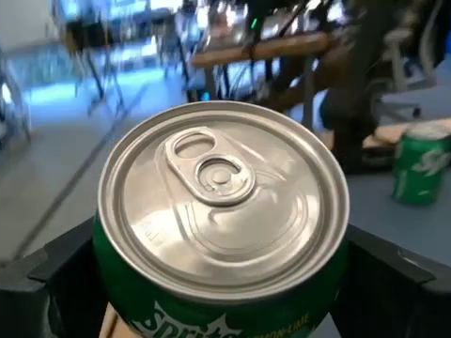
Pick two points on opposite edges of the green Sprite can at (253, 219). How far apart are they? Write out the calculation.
True size ≈ 6.0 cm
Opposite edges: (96, 219), (347, 219)
Size in pixels = 347 - 96 = 251 px
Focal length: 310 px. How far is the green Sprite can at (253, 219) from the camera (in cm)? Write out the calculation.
Depth = focal length · true size / size in pixels = 310 · 6.0 / 251 = 7.4 cm
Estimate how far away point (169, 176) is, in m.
0.078
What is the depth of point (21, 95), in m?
3.483
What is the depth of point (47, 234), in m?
1.927
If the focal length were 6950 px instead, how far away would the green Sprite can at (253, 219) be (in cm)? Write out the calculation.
Depth = focal length · true size / size in pixels = 6950 · 6.0 / 251 = 166.1 cm
